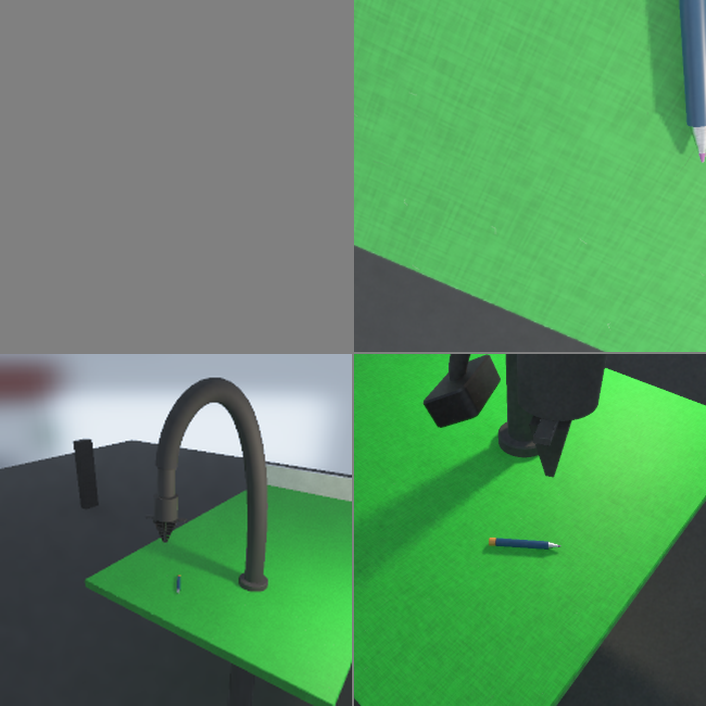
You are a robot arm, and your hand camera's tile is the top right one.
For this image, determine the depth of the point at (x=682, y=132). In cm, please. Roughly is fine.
It's about 24 centimetres away.
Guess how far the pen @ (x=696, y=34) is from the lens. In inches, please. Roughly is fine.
It's 8 inches away.
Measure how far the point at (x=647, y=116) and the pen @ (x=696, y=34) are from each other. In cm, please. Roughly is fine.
Roughly 4 centimetres.
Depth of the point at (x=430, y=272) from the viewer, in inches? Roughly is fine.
Its depth is about 11 inches.
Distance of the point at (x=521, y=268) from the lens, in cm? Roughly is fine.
Approximately 27 centimetres.
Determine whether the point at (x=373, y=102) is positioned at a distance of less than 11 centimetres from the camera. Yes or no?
no
